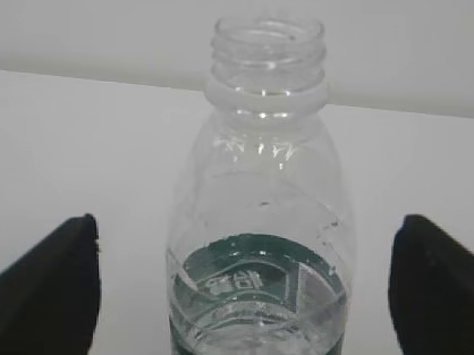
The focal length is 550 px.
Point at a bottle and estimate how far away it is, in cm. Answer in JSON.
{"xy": [262, 154], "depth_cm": 39.4}
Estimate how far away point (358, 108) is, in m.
0.457
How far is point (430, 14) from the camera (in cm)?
42.4
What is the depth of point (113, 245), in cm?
31.6
